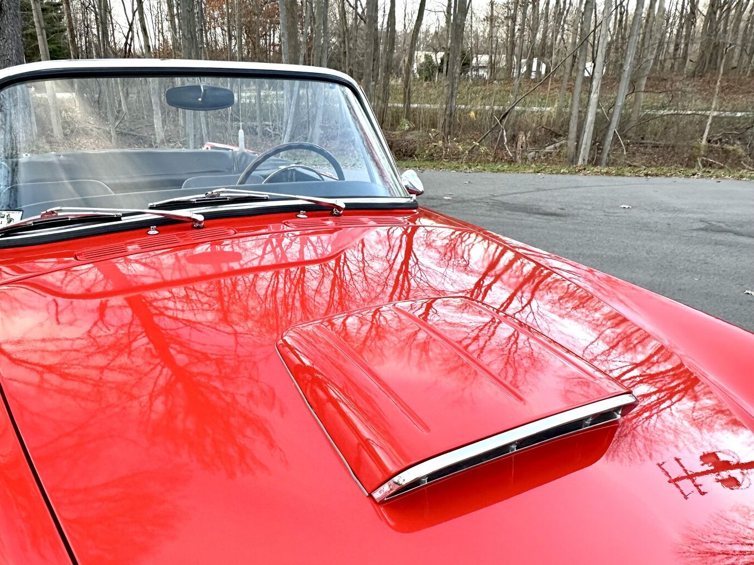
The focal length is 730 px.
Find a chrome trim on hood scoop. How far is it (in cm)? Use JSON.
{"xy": [504, 446], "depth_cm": 118.0}
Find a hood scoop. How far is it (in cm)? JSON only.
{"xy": [441, 389], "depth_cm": 127.0}
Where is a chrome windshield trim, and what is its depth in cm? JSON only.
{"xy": [120, 69], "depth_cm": 207.8}
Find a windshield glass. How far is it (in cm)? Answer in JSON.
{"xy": [173, 143], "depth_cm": 232.6}
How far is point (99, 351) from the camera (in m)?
1.355
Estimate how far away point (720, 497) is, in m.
1.183
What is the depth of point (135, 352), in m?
1.352
